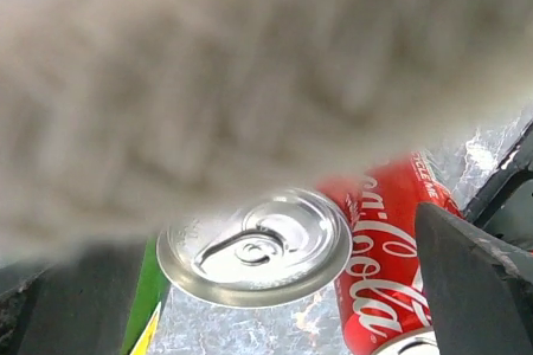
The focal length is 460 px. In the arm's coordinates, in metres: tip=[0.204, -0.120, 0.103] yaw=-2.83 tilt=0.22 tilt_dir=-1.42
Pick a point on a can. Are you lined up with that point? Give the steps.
Can: at (267, 253)
Going straight down, the gripper lands at: (278, 209)
Error right in the picture ≈ -0.004 m
Error up in the picture ≈ 0.006 m (measured in the arm's xy plane; from this camera angle, the point appears below the landing spot)
Picture right, in the arm's axes = (cos(yaw), sin(yaw)) = (cos(-2.83), sin(-2.83)) = (-0.952, -0.307)
Picture up, in the arm's axes = (-sin(yaw), cos(yaw)) = (0.307, -0.952)
Move = error right × picture right + error up × picture up = -0.004 × (-0.952, -0.307) + 0.006 × (0.307, -0.952) = (0.006, -0.004) m
Target = tip + move = (0.204, -0.120) + (0.006, -0.004) = (0.210, -0.124) m
Distance to move = √(0.006² + (-0.004)²) = 0.007 m
Lined up (within 0.02 m)? 0.007 < 0.02, so yes
